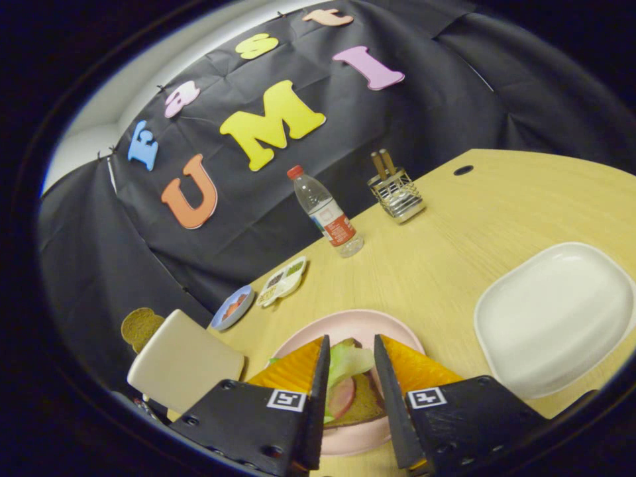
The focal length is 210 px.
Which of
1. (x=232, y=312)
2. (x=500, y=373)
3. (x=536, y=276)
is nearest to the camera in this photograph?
(x=500, y=373)

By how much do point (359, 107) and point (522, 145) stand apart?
72.3cm

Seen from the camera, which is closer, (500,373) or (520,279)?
(500,373)

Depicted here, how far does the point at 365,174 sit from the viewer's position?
2.410ft

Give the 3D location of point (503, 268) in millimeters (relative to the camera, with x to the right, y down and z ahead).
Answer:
(193, 37, 160)

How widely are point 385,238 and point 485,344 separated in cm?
33.0

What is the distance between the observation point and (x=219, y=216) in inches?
33.12

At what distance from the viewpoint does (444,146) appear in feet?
2.121

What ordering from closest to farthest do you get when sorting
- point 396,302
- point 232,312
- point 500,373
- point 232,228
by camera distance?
point 500,373, point 396,302, point 232,312, point 232,228

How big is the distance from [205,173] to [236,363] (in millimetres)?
833

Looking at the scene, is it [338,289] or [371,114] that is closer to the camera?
[338,289]

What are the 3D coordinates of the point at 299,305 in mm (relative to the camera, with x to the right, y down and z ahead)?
(-41, 150, 405)

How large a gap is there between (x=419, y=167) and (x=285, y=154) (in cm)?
50.9

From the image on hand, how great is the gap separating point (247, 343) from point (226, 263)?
58.1cm

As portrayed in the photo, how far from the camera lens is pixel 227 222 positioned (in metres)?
0.846

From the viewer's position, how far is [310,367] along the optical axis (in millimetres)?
97

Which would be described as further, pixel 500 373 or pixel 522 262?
pixel 522 262

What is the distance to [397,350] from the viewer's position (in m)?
0.106

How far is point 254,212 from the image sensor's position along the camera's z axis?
827 millimetres

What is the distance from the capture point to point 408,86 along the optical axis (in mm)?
562

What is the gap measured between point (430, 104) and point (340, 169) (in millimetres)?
487

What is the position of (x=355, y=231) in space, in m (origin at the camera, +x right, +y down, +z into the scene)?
(0.078, -0.017, 0.445)

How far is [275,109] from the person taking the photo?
67.9cm
